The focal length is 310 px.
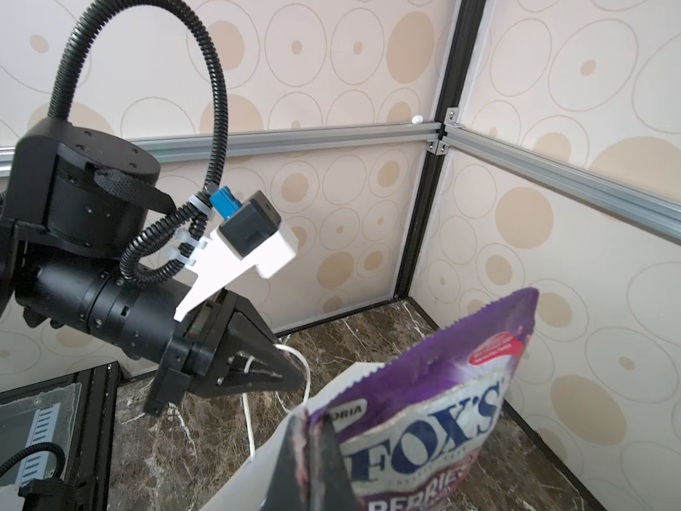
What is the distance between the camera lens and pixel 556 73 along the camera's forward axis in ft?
1.646

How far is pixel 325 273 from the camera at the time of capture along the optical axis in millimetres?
776

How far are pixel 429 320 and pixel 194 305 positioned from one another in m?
0.720

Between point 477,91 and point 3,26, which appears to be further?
point 477,91

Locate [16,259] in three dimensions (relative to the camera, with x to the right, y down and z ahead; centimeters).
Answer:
(-19.5, 0.2, 16.8)

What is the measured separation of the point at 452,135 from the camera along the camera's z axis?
0.660 metres

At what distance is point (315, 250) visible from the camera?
724mm

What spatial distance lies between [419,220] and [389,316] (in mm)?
240

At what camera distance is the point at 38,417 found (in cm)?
51.5

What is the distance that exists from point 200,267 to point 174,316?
0.036 m

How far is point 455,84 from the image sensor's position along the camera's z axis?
63.3cm

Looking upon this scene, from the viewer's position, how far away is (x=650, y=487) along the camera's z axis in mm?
508

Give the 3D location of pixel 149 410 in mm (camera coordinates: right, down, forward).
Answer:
(-127, 97, 195)

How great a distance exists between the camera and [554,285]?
1.872 ft

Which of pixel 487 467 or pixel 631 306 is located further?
pixel 487 467

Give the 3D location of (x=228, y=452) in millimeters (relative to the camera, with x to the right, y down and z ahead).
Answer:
(-195, 317, 520)

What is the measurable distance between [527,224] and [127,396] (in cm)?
81.0

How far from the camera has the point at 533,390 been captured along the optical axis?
0.641 m

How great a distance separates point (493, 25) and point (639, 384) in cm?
58.0

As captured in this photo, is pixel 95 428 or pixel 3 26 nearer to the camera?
pixel 3 26

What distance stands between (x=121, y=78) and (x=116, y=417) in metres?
0.541

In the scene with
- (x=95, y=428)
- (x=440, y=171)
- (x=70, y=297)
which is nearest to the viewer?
(x=70, y=297)

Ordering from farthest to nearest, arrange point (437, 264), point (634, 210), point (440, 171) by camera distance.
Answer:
point (437, 264), point (440, 171), point (634, 210)
